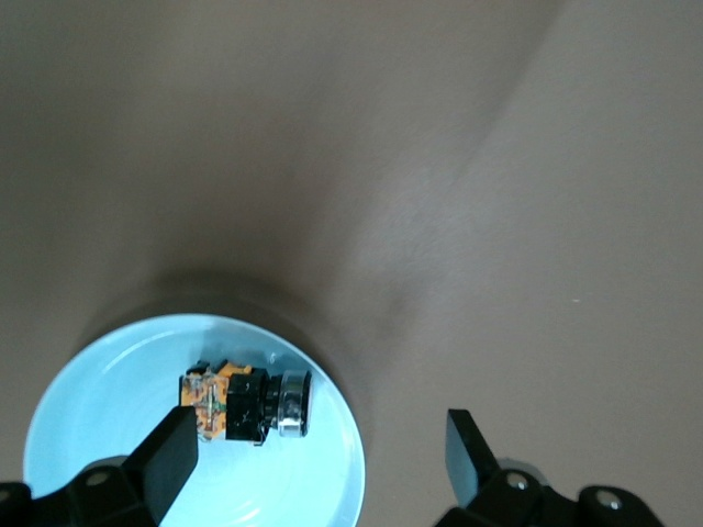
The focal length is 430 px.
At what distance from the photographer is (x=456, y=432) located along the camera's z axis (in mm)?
132

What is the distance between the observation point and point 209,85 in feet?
0.738

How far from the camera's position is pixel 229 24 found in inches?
8.72

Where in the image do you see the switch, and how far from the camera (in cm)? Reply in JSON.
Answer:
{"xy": [241, 404], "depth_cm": 21.5}

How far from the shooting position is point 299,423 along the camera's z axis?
217 millimetres

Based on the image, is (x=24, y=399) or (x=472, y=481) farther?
(x=24, y=399)

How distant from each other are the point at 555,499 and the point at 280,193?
0.608 feet

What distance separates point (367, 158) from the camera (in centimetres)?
23.3

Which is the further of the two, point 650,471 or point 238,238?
point 650,471

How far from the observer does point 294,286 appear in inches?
9.47

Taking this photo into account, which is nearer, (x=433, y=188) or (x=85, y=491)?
(x=85, y=491)

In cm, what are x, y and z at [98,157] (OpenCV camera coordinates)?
(-13.8, -5.8, 22.8)

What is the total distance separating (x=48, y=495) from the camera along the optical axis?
108mm

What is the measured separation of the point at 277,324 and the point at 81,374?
0.358 feet

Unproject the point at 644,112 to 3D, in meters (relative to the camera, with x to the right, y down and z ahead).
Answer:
(0.162, -0.085, 0.235)

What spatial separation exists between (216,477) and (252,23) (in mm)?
256

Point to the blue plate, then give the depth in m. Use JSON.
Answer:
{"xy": [99, 438], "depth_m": 0.245}

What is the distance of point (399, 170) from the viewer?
234 millimetres

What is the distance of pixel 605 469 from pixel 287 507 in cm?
19.8
